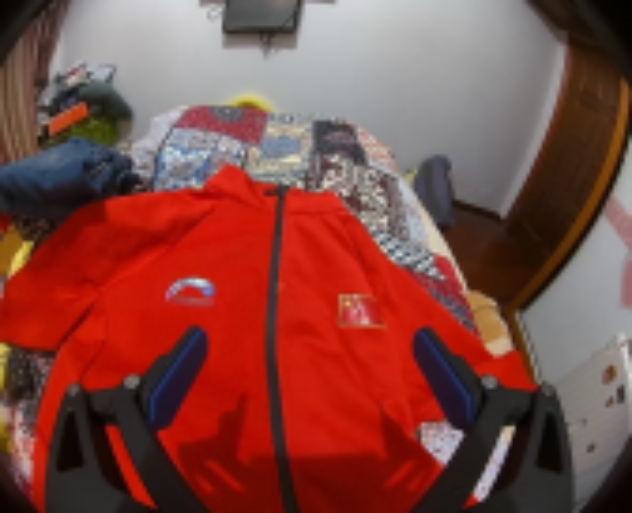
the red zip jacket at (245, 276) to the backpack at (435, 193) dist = 132.8 cm
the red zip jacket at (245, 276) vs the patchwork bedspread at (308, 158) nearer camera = the red zip jacket
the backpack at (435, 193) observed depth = 124.3 cm
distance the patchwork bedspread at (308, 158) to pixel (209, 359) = 46.2 cm
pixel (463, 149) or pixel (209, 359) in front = pixel (209, 359)
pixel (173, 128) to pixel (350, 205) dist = 47.5 cm
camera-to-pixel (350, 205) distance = 48.5 cm
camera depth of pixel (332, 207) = 35.9 cm
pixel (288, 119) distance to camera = 65.7 cm
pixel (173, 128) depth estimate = 47.6 cm
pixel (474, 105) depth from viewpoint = 102.8 cm
